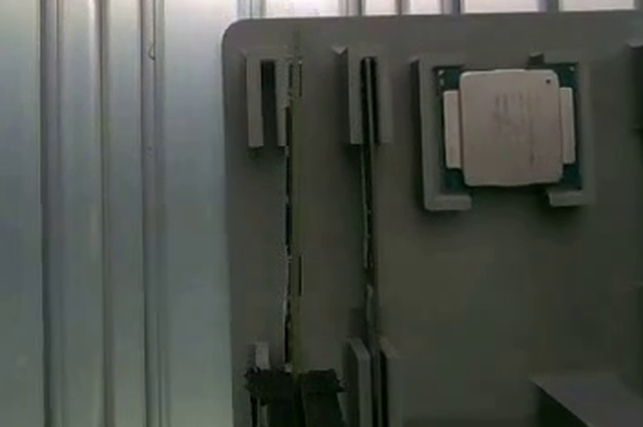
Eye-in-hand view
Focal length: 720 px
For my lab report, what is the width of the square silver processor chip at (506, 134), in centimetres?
4.8 centimetres
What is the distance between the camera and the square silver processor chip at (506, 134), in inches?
10.4 inches
